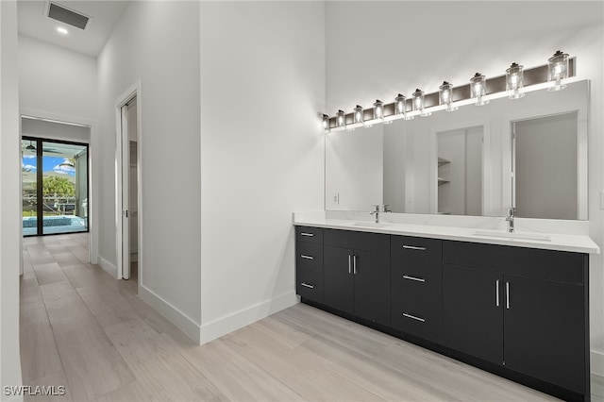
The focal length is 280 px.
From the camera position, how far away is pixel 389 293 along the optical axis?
86.7 inches

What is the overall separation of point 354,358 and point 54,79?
526 centimetres

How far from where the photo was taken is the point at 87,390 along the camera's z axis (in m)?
1.62

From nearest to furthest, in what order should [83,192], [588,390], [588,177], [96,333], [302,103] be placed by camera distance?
[588,390]
[588,177]
[96,333]
[302,103]
[83,192]

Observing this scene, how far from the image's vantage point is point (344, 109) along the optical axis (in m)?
3.12

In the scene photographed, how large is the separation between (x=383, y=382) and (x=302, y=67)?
2836mm

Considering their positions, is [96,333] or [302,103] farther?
[302,103]

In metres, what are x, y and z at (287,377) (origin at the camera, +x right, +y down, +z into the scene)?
(-0.09, 1.09, 1.75)

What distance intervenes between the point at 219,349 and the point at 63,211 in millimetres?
8564

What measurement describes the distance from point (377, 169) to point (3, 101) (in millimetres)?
2679

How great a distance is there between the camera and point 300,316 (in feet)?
8.64

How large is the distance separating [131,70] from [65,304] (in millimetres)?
2590

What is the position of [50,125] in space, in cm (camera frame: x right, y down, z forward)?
(-607, -181, 686)

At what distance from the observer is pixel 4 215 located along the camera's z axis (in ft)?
4.44

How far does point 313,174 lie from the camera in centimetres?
311

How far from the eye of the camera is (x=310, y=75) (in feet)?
10.1

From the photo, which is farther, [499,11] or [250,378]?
[499,11]

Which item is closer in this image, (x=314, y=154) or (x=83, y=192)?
(x=314, y=154)

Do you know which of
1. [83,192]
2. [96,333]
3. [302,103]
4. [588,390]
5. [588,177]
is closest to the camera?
[588,390]

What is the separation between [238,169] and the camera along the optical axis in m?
2.38

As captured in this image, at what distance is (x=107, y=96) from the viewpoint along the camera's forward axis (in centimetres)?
399

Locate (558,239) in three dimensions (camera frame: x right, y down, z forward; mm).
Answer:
(1547, 231, 1717)

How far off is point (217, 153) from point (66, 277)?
318 centimetres
